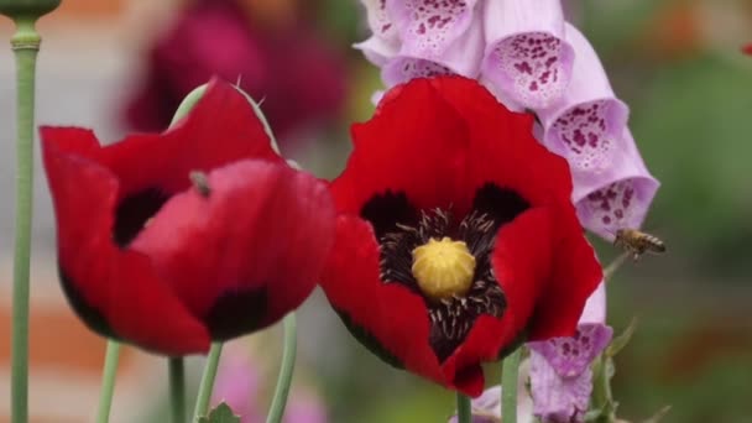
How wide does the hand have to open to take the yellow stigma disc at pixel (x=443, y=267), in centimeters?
1.6 centimeters

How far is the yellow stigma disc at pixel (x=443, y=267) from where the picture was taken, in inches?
33.1 inches

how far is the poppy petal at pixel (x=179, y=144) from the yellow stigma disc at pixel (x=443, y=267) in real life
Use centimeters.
9.1 centimeters

